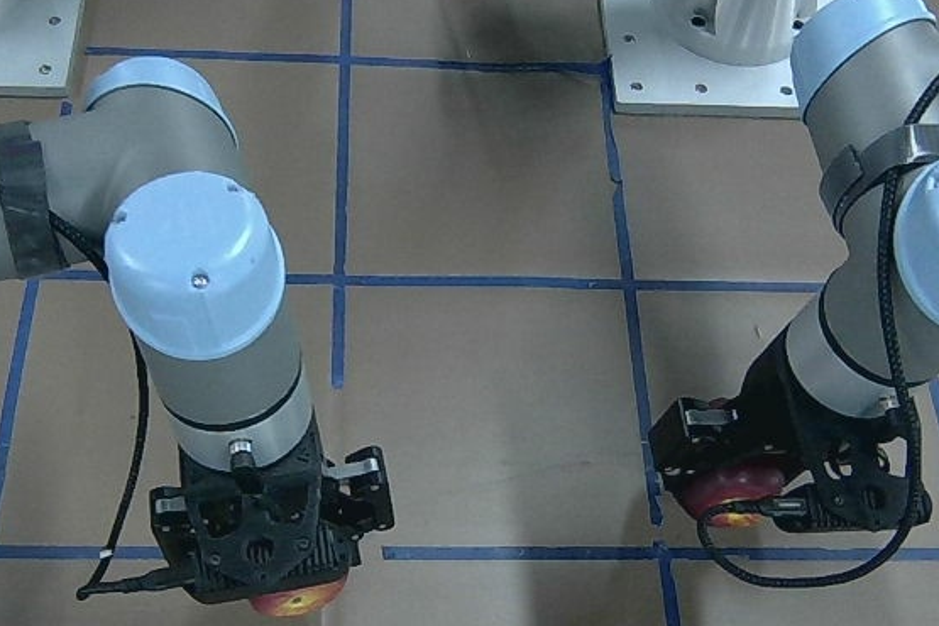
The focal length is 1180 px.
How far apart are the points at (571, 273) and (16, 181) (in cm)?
52.5
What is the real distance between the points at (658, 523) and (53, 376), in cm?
47.6
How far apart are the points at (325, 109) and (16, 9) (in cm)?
30.4
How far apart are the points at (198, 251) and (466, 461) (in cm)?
42.2
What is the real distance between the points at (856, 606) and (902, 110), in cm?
41.5
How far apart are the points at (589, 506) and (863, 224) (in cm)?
36.2
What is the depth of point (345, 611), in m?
0.830
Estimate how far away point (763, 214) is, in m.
1.030
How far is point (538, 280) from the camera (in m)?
0.987
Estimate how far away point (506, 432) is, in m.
0.909
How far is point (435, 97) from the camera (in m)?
1.080
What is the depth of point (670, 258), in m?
0.995
